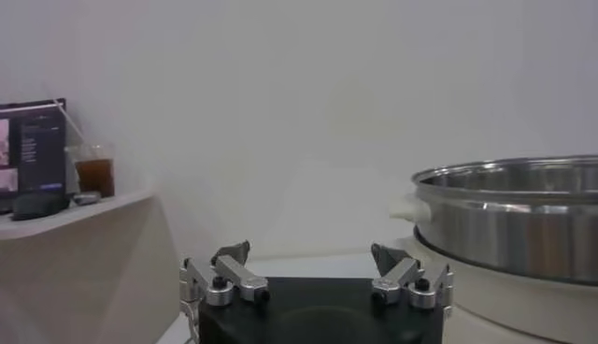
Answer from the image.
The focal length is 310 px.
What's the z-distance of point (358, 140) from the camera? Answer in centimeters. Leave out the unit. 74.4
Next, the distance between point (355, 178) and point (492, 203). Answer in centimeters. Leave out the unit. 46.8
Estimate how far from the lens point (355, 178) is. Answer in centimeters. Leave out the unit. 75.5
